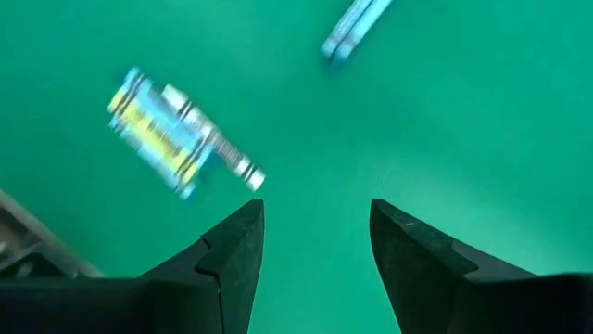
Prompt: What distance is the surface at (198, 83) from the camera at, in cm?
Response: 20.8 cm.

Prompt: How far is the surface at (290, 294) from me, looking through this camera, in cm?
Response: 23.9 cm.

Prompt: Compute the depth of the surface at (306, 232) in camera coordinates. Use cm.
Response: 22.4 cm.

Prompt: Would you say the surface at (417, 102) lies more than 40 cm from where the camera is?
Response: No.

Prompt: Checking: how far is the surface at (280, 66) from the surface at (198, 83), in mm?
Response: 58 mm.

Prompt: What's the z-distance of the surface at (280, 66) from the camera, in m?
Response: 0.197 m.

